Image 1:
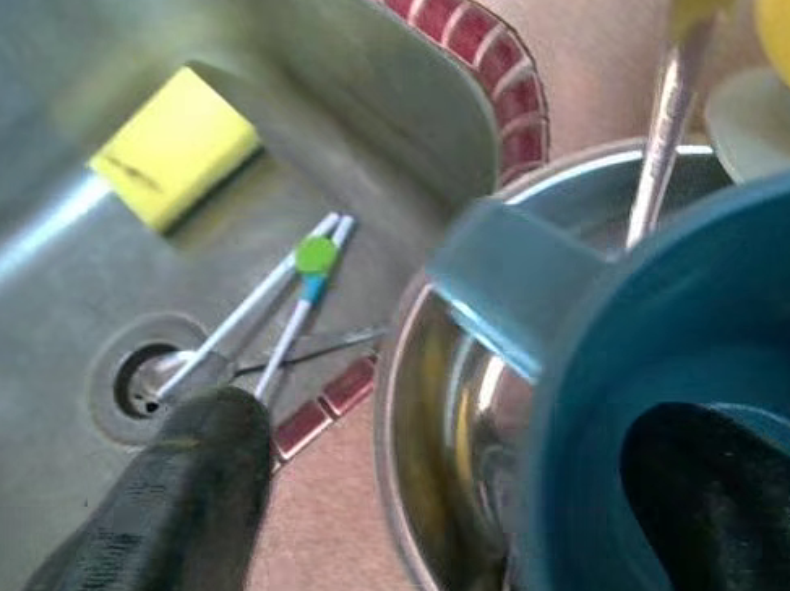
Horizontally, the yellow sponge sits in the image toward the left.
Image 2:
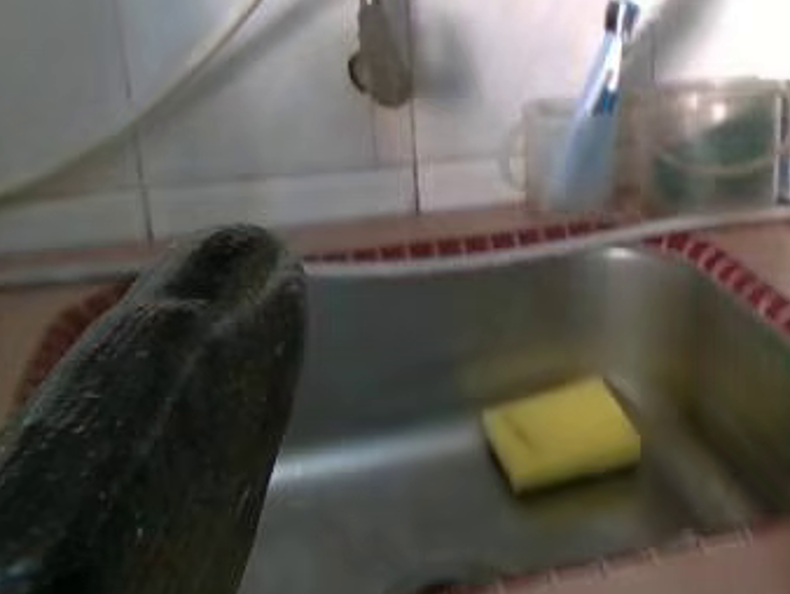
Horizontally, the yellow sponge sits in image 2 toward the right.
